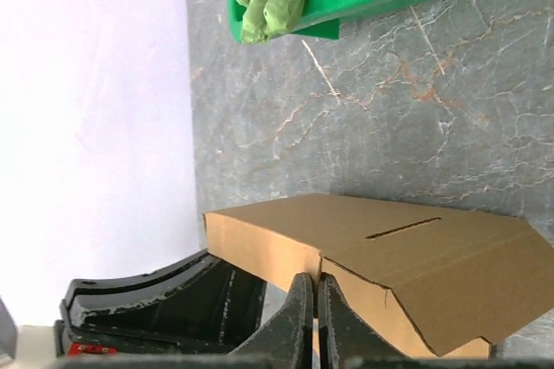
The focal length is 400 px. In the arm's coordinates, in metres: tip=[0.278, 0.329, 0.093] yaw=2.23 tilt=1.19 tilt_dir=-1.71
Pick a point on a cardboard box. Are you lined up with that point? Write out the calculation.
Cardboard box: pixel (446, 280)
Going straight down, the gripper lands at: (462, 258)
Offset right in the picture ≈ 0.046 m, after correcting for the viewing angle (in raw pixels, the point is left of the landing spot)
Offset up in the picture ≈ 0.009 m, after correcting for the viewing angle (in raw pixels, the point is below the landing spot)
Picture right, in the arm's axes = (cos(yaw), sin(yaw)) = (cos(2.23), sin(2.23)) = (-0.612, 0.790)
Picture up, in the arm's axes = (-sin(yaw), cos(yaw)) = (-0.790, -0.612)
Move = offset right × picture right + offset up × picture up = 0.046 × (-0.612, 0.790) + 0.009 × (-0.790, -0.612) = (-0.035, 0.031) m
Goal = tip + move = (0.278, 0.329) + (-0.035, 0.031) = (0.243, 0.360) m
Distance to move = √((-0.035)² + 0.031²) = 0.047 m
Lined up (within 0.02 m)? 0.047 ≥ 0.02, so no
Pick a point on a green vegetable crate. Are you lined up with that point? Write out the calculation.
Green vegetable crate: pixel (327, 9)
Going straight down, the gripper lands at: (462, 258)
Offset right in the picture ≈ -0.017 m
Offset up in the picture ≈ 0.105 m
Picture right, in the arm's axes = (cos(yaw), sin(yaw)) = (cos(2.23), sin(2.23)) = (-0.612, 0.790)
Picture up, in the arm's axes = (-sin(yaw), cos(yaw)) = (-0.790, -0.612)
Move = offset right × picture right + offset up × picture up = -0.017 × (-0.612, 0.790) + 0.105 × (-0.790, -0.612) = (-0.073, -0.078) m
Goal = tip + move = (0.278, 0.329) + (-0.073, -0.078) = (0.205, 0.251) m
Distance to move = √((-0.073)² + (-0.078)²) = 0.107 m
Lined up (within 0.02 m)? 0.107 ≥ 0.02, so no
